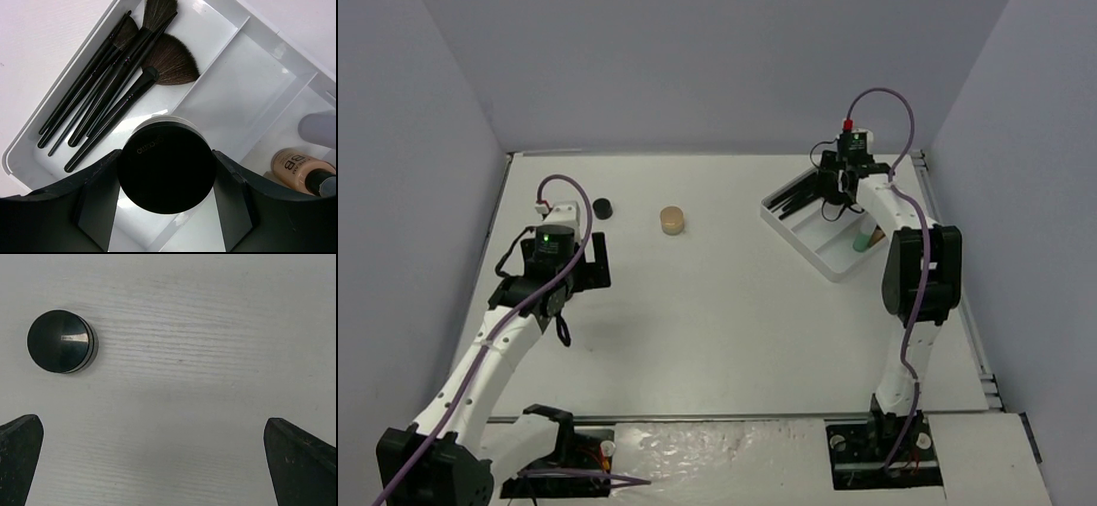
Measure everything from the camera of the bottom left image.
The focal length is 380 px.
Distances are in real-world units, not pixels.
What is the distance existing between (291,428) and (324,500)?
1.33 inches

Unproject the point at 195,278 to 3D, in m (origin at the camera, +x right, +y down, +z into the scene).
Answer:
(0.022, -0.079, 0.296)

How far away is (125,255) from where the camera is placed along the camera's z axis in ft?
0.97

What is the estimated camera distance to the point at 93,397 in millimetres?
299

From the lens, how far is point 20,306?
0.30 meters

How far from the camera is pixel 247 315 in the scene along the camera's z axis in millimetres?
296

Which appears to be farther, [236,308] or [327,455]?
[236,308]

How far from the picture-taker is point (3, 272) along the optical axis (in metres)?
0.30

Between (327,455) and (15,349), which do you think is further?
(15,349)

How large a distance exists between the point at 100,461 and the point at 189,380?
3.75 inches

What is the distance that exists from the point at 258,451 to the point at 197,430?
0.05 metres

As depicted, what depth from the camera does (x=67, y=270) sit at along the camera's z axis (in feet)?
0.98

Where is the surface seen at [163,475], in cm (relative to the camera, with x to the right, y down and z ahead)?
(-0.3, 7.5, 29.8)

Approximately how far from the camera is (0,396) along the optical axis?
11.81 inches

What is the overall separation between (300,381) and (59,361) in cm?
18.3

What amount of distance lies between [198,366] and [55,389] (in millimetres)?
114

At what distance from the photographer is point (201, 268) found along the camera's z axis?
296 mm

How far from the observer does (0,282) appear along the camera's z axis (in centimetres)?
29.9

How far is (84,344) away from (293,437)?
184 mm

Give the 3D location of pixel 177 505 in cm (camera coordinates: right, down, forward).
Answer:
(0.7, 9.9, 29.8)
